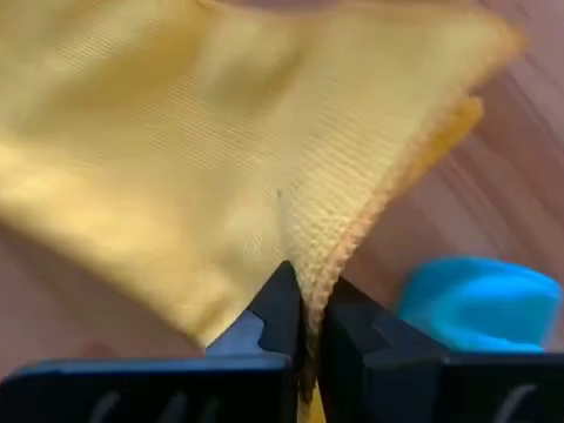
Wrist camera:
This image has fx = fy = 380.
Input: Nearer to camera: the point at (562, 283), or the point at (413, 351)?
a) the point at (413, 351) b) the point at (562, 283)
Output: a) the point at (413, 351)
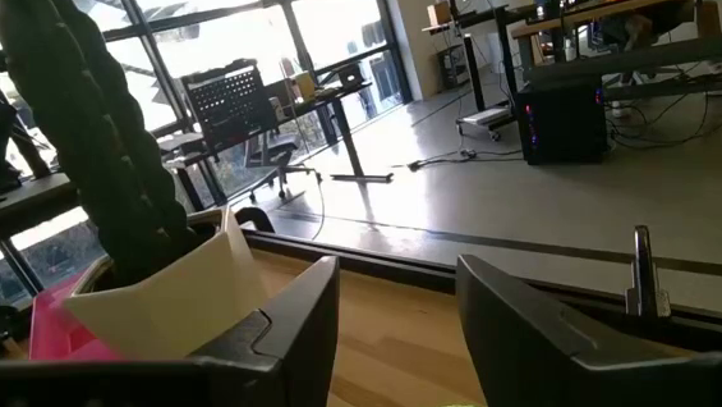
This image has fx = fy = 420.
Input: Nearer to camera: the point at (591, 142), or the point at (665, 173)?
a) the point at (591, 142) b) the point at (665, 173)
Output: b) the point at (665, 173)
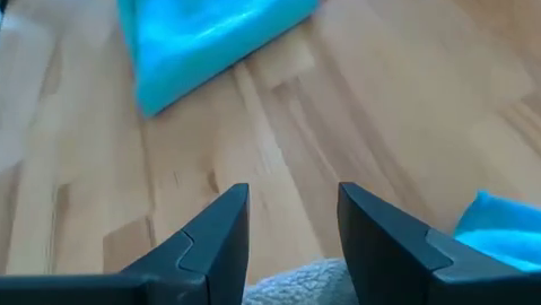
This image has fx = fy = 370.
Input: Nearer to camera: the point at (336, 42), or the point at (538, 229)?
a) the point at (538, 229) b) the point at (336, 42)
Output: a) the point at (538, 229)
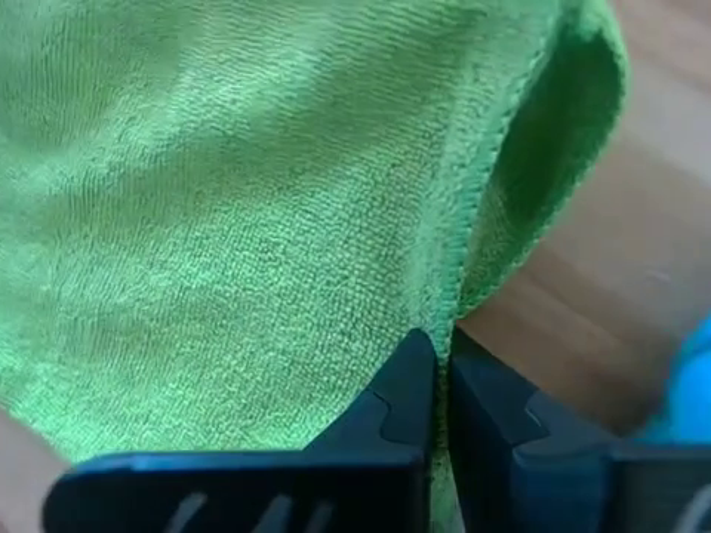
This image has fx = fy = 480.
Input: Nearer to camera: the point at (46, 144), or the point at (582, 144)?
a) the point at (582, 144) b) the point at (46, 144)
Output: a) the point at (582, 144)
